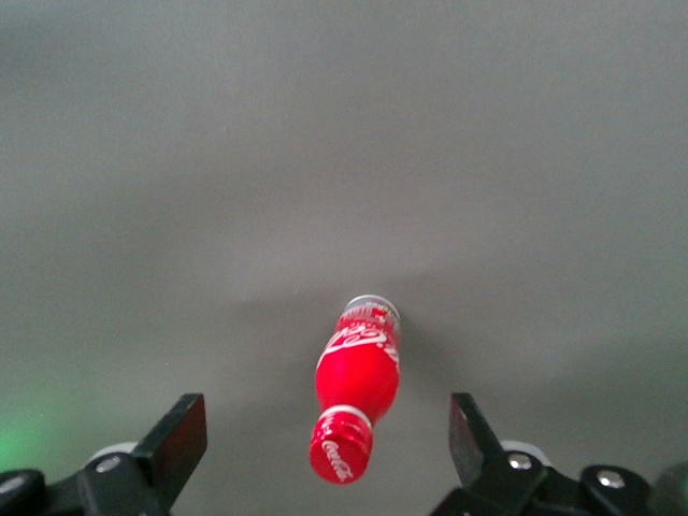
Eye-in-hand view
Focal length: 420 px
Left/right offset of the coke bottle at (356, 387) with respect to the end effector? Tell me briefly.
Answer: From here, 1.3 cm to the right.
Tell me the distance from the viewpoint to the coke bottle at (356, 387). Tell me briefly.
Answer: About 21.1 cm from the camera.
